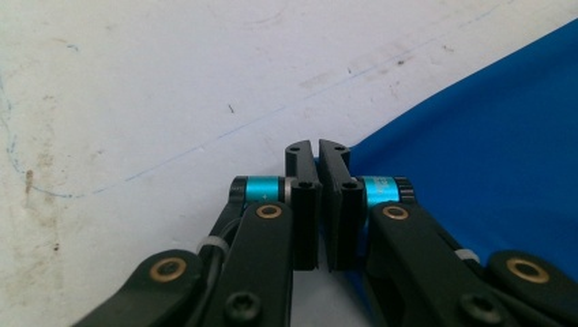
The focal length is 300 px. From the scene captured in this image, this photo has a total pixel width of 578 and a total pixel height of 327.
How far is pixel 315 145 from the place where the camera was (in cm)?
13.4

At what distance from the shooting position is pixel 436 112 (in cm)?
14.2

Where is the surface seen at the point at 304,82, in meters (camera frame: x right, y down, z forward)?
(0.008, -0.042, 0.152)

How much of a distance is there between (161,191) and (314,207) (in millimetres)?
71

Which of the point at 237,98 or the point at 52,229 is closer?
the point at 52,229

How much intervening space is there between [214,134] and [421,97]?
105mm

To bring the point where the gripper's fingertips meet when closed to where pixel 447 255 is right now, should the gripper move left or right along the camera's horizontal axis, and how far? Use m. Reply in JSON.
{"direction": "right", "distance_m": 0.022}

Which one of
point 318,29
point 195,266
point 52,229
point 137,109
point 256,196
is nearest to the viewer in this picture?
point 195,266

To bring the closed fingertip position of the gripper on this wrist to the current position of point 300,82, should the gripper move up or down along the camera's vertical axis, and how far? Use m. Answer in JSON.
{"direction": "up", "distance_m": 0.044}

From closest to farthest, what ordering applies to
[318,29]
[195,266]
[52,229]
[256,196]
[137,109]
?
[195,266]
[256,196]
[52,229]
[137,109]
[318,29]

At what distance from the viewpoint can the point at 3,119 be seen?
134mm

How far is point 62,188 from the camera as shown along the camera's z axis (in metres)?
0.12

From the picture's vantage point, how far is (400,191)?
0.278ft

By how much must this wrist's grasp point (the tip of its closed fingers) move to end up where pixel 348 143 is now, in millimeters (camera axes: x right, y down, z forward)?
(15, -10, 15)

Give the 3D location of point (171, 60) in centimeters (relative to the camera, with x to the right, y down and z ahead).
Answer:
(-6.2, -5.5, 15.6)

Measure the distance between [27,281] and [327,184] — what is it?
109mm

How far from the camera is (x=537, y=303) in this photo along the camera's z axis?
5.1cm

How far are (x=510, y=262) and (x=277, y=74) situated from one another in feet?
0.41

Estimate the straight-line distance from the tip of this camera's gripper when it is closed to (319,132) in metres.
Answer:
0.03

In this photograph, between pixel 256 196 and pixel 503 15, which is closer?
pixel 256 196

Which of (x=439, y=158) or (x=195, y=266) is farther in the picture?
(x=439, y=158)

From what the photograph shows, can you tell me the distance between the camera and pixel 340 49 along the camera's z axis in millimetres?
165

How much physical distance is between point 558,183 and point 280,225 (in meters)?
0.13

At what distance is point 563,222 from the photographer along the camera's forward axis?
0.332 ft

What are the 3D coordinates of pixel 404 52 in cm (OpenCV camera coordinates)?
(6.5, -6.2, 16.5)

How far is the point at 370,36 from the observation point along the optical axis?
0.561ft

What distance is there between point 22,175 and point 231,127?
0.09m
